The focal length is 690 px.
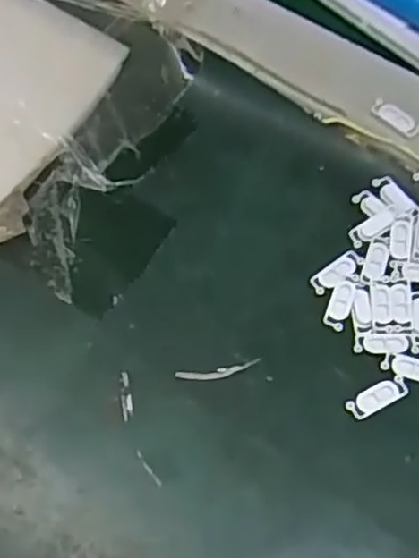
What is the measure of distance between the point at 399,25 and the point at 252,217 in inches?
4.80

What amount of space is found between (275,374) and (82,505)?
8.6 cm

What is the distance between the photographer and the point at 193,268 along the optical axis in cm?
28.4

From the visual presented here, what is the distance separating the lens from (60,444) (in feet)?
0.815

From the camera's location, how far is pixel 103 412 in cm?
25.4

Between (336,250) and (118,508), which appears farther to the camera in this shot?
(336,250)

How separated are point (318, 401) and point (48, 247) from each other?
4.95 inches

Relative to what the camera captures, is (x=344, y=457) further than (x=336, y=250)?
No

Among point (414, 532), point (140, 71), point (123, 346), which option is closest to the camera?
point (414, 532)

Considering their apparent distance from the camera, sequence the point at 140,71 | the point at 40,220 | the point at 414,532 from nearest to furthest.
the point at 414,532, the point at 40,220, the point at 140,71

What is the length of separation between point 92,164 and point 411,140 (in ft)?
0.443

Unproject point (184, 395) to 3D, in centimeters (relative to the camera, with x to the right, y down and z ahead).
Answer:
(-0.9, 4.4, 25.7)

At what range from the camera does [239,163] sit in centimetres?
30.8

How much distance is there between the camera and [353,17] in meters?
0.336

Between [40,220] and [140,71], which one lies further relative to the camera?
[140,71]

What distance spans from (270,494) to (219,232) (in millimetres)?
110

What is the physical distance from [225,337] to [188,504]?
0.217 feet

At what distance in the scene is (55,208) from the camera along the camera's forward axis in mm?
295

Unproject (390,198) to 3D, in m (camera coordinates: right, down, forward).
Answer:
(0.074, -0.032, 0.293)

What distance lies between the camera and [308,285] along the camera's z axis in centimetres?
27.7

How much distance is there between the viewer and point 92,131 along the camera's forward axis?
309mm

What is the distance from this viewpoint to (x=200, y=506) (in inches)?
9.32

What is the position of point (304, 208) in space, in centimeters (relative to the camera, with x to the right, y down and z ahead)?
(4.0, -2.9, 29.6)
